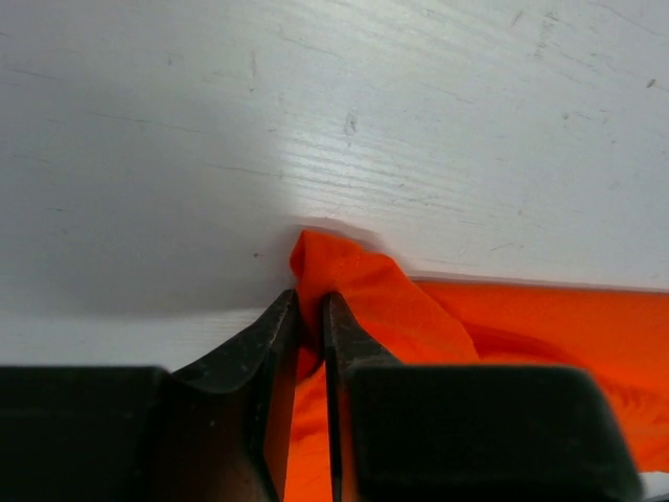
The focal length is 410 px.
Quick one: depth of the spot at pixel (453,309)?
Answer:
Approximately 6.9in.
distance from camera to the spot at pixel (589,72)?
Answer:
It's about 5.3in away.
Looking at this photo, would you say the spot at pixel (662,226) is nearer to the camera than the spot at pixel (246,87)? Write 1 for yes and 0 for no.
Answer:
0
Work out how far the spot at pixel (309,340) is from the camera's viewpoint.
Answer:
Estimated at 5.9in.
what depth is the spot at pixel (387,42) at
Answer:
The depth is 4.4in.
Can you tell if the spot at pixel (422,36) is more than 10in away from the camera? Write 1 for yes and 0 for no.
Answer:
0
